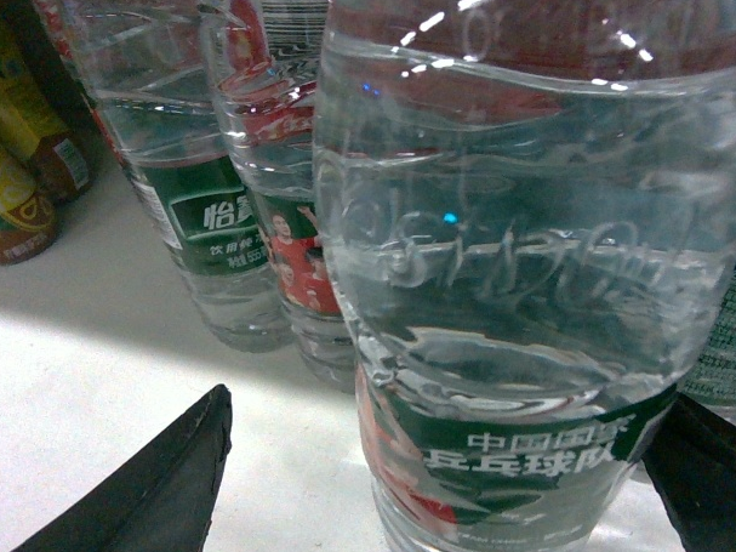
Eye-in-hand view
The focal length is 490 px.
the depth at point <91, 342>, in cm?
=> 27.8 cm
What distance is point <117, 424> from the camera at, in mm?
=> 237 mm
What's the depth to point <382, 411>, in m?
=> 0.074 m
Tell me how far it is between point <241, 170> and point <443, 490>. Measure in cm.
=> 11.9 cm
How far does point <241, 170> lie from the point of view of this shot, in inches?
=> 6.2 in
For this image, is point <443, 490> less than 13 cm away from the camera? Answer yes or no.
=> Yes
